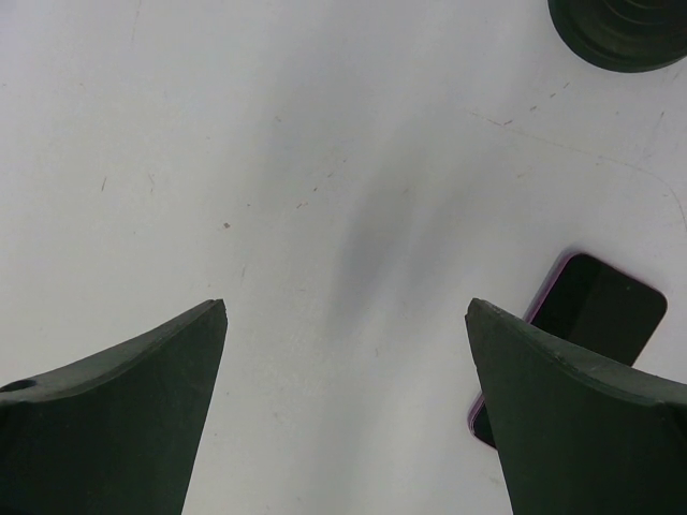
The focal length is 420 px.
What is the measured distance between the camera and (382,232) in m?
0.300

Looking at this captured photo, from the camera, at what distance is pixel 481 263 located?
0.293 m

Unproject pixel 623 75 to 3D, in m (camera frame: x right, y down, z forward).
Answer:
(0.187, -0.126, 0.283)

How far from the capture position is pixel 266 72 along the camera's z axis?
30.8 cm

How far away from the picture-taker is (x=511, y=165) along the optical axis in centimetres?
29.1

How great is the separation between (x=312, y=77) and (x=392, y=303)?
17.3 centimetres

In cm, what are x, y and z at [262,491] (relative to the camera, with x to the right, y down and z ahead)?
(-6.4, 17.3, 31.2)

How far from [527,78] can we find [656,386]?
27.2cm

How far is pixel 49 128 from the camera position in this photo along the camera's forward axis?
326mm

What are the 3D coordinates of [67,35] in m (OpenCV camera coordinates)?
(-0.220, -0.176, 0.324)

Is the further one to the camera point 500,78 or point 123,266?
point 123,266

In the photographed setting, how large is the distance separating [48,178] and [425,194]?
11.52 inches

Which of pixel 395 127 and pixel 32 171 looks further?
pixel 32 171

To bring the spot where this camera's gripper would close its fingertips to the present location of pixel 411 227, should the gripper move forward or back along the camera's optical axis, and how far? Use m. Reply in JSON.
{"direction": "forward", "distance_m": 0.149}

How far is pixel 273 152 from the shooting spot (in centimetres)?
30.8

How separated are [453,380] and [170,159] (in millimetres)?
265

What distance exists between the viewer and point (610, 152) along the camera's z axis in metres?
0.284

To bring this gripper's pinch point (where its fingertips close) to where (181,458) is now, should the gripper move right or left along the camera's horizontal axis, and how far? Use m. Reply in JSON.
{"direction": "left", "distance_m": 0.044}

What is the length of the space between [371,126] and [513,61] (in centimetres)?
10.8

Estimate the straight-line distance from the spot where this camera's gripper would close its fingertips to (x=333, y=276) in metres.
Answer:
0.155

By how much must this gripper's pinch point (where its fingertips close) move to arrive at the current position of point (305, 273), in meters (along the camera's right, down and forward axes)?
(-0.030, -0.008, 0.157)

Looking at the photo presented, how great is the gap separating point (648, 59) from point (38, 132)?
0.446 meters

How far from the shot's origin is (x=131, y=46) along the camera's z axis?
0.319 meters

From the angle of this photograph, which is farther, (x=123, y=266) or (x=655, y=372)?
(x=123, y=266)

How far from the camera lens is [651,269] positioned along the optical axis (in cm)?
28.2
